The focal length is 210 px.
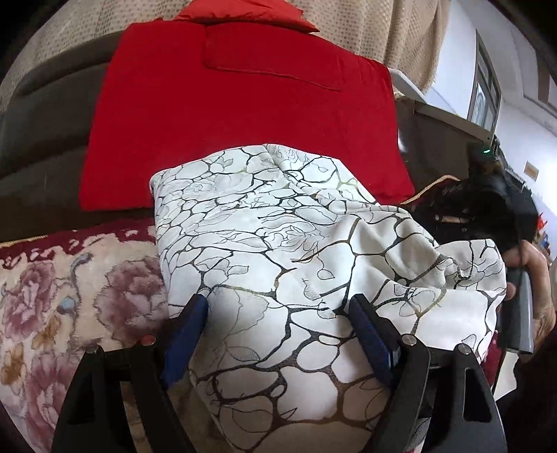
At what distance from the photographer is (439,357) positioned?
54 mm

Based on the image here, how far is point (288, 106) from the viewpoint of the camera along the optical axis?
1.534 ft

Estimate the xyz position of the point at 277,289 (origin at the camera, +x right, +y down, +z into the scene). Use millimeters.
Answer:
(1, 27, 112)

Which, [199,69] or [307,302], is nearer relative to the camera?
[307,302]

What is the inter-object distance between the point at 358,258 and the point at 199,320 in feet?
0.326

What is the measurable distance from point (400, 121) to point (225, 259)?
102.4 centimetres

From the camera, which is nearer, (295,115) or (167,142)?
(167,142)

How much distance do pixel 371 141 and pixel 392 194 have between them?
17.9 centimetres

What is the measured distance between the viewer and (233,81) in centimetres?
41.4

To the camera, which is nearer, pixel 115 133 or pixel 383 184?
pixel 115 133

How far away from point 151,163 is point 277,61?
437 mm

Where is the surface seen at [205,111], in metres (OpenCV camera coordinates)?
(-0.156, -0.280, 0.393)

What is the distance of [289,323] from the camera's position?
96mm

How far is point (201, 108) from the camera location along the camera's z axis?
388 millimetres

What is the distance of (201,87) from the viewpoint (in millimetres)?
385

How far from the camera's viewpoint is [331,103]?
0.508 meters

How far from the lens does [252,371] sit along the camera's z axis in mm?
83

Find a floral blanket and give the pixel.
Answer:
(70, 285)

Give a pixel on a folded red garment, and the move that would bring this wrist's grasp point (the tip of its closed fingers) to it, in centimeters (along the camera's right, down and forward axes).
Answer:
(243, 115), offset (-7.5, -31.7, 29.7)
